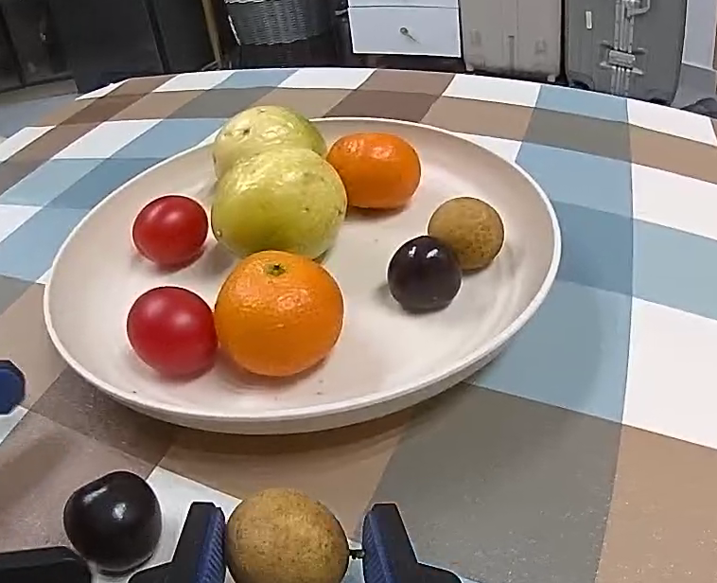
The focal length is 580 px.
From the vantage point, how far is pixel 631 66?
168.7 centimetres

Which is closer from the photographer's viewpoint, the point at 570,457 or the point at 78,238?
the point at 570,457

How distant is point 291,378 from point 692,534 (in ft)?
0.450

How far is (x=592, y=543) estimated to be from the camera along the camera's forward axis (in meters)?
0.138

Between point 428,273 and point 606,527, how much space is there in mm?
103

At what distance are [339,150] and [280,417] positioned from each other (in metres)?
0.144

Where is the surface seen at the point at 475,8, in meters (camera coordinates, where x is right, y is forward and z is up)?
(0.397, 1.723, 0.935)

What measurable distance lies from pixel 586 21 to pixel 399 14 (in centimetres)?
61.7

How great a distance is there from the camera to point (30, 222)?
318 millimetres

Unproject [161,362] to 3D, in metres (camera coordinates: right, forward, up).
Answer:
(-0.065, 0.183, -0.022)

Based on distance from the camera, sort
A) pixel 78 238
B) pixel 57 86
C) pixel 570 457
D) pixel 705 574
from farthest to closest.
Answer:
pixel 57 86 → pixel 78 238 → pixel 570 457 → pixel 705 574

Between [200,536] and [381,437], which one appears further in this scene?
[381,437]

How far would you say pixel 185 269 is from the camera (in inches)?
9.73

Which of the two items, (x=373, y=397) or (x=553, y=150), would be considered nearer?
(x=373, y=397)

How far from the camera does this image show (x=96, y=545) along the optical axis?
12.9 cm

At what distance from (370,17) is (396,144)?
180.6 cm

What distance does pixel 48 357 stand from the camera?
0.215 meters

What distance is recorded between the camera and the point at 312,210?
0.212 metres

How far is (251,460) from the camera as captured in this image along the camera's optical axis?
0.555 feet

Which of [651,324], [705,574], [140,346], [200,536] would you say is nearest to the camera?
[200,536]

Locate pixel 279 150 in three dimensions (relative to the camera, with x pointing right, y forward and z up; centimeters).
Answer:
(-2.9, 21.7, 5.4)

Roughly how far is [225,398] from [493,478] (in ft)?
0.294

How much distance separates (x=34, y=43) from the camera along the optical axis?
2.508m
